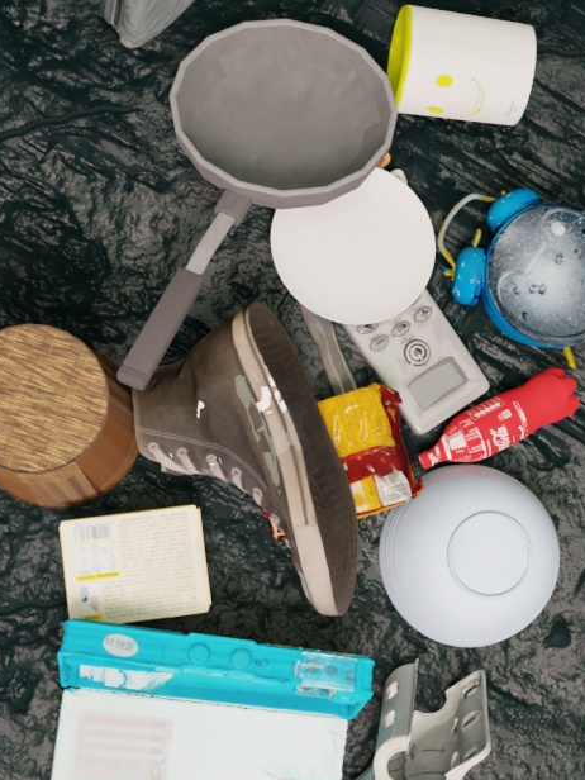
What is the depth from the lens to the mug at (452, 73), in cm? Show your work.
Opposite edges: (387, 58), (534, 76)
True span parallel to the image plane ~ 12.0 cm
Apparent span = sqrt((534 - 387)**2 + (76 - 58)**2) = 148 px
Focal length ~ 1160 px
Distance = focal length * true span / apparent span = 1160 * 12.0 / 148 = 94.1 cm
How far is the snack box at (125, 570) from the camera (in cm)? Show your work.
Opposite edges: (63, 578), (207, 561)
True span parallel to the image plane ~ 11.1 cm
Apparent span = sqrt((207 - 63)**2 + (578 - 561)**2) = 145 px
Distance = focal length * true span / apparent span = 1160 * 11.1 / 145 = 88.8 cm
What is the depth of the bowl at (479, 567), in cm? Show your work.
Opposite edges: (468, 464), (468, 647)
True span parallel to the image plane ~ 14.6 cm
Apparent span = 647 - 464 = 183 px
Distance = focal length * true span / apparent span = 1160 * 14.6 / 183 = 92.5 cm
